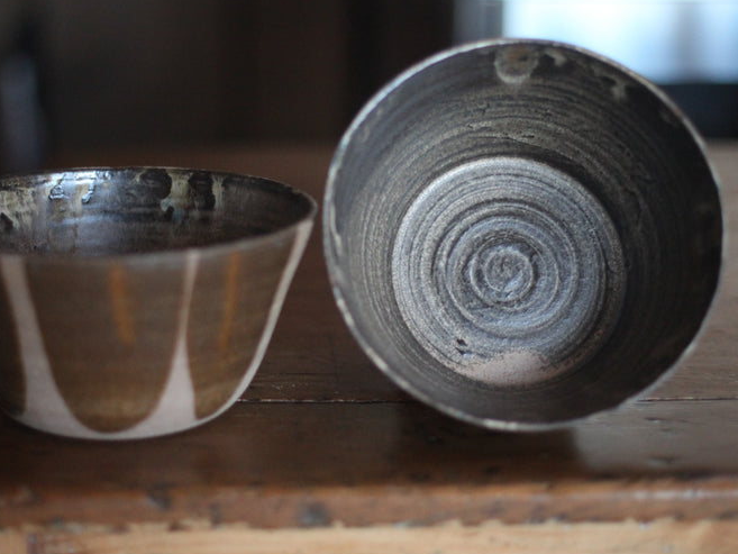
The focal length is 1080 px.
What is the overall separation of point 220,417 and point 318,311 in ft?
0.57

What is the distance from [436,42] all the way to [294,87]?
1874mm

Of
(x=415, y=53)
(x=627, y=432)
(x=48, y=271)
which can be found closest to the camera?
(x=48, y=271)

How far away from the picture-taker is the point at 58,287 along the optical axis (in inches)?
17.1

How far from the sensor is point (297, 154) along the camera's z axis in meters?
1.17

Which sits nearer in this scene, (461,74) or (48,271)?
(48,271)

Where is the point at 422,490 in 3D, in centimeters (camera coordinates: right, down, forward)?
(2, 9, 47)

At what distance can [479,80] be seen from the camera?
0.56 m

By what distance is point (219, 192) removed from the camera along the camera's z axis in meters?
0.58

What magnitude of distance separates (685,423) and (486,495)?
5.0 inches

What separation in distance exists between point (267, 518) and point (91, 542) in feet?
0.27

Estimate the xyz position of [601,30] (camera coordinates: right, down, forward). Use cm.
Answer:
(48, -51, 224)

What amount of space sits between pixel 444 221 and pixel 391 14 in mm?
2905

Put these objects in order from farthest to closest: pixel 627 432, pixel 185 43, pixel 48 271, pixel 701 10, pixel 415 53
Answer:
pixel 185 43, pixel 415 53, pixel 701 10, pixel 627 432, pixel 48 271

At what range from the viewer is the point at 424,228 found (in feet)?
1.95

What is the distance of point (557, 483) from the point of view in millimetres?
478

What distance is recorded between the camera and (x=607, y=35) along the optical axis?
2.25 m

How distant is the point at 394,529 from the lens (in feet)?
1.63

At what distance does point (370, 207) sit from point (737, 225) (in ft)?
1.54

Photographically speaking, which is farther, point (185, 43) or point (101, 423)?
point (185, 43)

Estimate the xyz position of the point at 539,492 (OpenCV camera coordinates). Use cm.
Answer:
(7, 9, 48)

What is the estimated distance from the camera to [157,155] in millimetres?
1057
